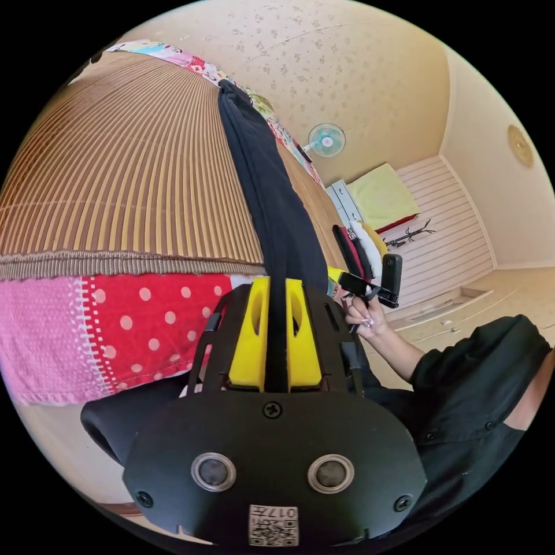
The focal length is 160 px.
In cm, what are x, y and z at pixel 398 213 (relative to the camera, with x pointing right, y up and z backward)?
(186.1, 110.7, -203.0)

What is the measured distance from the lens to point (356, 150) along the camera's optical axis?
173.6 cm

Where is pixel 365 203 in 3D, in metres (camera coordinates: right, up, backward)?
(1.400, 1.316, -2.279)

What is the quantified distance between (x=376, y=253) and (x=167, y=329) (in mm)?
1119

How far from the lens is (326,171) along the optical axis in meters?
2.110

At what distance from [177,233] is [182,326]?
0.288 feet

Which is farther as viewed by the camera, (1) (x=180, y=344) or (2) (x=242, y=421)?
(1) (x=180, y=344)

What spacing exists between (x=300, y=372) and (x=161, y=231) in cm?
15.9

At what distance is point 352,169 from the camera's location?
2128mm

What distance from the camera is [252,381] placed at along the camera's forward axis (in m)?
0.060

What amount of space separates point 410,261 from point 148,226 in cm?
312.0

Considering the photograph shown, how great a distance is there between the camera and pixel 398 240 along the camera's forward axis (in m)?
2.199

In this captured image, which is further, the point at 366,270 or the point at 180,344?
the point at 366,270

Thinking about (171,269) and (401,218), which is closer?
(171,269)

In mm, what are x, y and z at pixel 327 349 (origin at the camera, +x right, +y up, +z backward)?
(23, -32, -73)

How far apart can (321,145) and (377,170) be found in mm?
1495

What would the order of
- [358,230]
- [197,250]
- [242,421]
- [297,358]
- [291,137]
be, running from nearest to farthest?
1. [242,421]
2. [297,358]
3. [197,250]
4. [358,230]
5. [291,137]

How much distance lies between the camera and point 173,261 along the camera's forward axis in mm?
126

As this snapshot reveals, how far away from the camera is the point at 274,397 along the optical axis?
0.163 feet

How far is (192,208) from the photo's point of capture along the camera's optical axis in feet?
0.517

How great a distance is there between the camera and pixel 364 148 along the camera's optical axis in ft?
5.555

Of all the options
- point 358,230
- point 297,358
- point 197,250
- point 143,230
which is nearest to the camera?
point 297,358

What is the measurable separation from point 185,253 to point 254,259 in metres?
0.095
